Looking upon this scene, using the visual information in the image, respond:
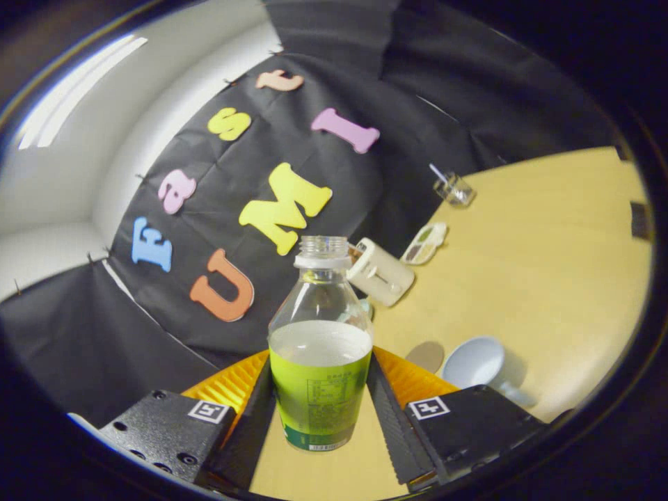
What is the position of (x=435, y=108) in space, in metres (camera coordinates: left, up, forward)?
(-0.494, 0.769, 0.763)

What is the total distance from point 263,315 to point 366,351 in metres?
0.90

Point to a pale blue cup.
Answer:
[475, 364]

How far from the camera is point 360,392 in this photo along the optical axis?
0.338 feet

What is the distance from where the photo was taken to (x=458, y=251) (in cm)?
52.9

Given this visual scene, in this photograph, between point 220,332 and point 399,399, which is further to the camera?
point 220,332

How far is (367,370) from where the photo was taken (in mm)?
107

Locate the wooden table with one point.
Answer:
(552, 277)

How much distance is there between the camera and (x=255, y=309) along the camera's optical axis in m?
0.90

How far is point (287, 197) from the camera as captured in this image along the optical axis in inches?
34.61

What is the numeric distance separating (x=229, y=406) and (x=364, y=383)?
0.08 metres

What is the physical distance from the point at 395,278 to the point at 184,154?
3.923 ft

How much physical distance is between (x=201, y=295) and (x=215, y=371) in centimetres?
43.7

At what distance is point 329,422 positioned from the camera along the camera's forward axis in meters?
0.09

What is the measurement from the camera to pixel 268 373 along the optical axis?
0.10 meters

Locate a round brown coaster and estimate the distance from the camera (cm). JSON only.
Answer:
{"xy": [424, 356], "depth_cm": 35.2}

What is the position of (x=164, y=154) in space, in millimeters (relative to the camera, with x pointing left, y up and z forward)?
(942, 637, 869)

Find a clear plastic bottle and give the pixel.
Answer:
[321,347]

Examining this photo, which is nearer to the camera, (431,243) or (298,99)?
(431,243)

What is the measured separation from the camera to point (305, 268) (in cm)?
10.6

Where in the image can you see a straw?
(438, 174)

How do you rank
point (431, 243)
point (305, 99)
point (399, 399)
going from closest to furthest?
point (399, 399) < point (431, 243) < point (305, 99)
